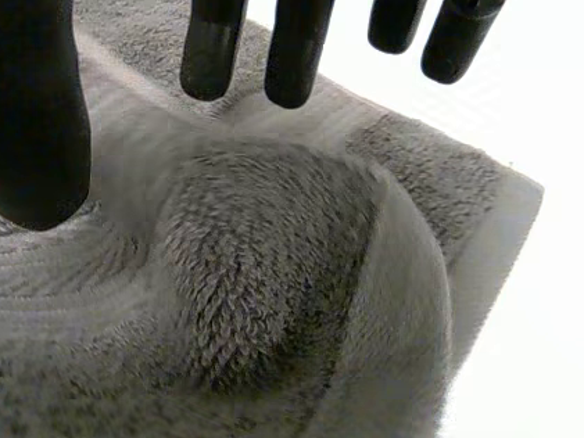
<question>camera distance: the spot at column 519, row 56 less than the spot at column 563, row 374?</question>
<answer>nope</answer>
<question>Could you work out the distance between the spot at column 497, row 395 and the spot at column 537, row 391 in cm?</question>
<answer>2.0 cm</answer>
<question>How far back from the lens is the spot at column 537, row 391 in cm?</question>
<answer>26.9 cm</answer>
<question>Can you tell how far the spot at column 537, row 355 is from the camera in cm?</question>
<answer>28.0 cm</answer>
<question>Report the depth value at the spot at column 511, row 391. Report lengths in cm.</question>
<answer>26.7 cm</answer>
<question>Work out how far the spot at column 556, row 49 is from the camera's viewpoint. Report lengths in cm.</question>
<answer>44.7 cm</answer>
